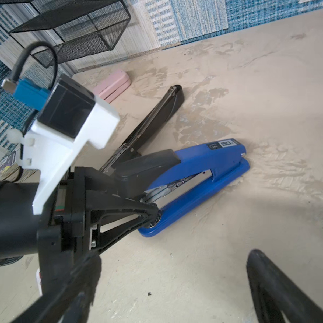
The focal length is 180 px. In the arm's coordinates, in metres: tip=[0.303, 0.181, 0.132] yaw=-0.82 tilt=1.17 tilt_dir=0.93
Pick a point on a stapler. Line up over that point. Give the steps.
Stapler: at (197, 167)
Where the gripper would land: (218, 286)
Gap right in the picture ≈ 0.006 m (measured parallel to the ground, though from here the point appears left of the landing spot)
Gap up in the picture ≈ 0.093 m
Picture right, in the arm's axes = (cos(yaw), sin(yaw)) = (cos(-0.82), sin(-0.82)) = (0.682, -0.731)
Picture up, in the arm's axes = (-sin(yaw), cos(yaw)) = (0.731, 0.682)
Move = gap right * picture right + gap up * picture up = 0.006 * (0.682, -0.731) + 0.093 * (0.731, 0.682) = (0.072, 0.059) m
Goal = tip + move = (0.303, 0.181) + (0.072, 0.059) = (0.375, 0.240) m
Length of the move = sqrt(0.072^2 + 0.059^2) = 0.093 m
Lined up before the move (within 0.02 m)? 0.093 >= 0.02, so no
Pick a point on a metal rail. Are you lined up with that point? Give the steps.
Metal rail: at (149, 119)
Where the gripper would land: (218, 286)
Gap right in the picture ≈ -0.077 m
Gap up in the picture ≈ 0.231 m
Picture right, in the arm's axes = (cos(yaw), sin(yaw)) = (cos(-0.82), sin(-0.82)) = (0.682, -0.731)
Picture up, in the arm's axes = (-sin(yaw), cos(yaw)) = (0.731, 0.682)
Move = gap right * picture right + gap up * picture up = -0.077 * (0.682, -0.731) + 0.231 * (0.731, 0.682) = (0.116, 0.214) m
Goal = tip + move = (0.303, 0.181) + (0.116, 0.214) = (0.419, 0.395) m
Length of the move = sqrt(0.116^2 + 0.214^2) = 0.243 m
Lined up (within 0.02 m)? 0.243 >= 0.02, so no
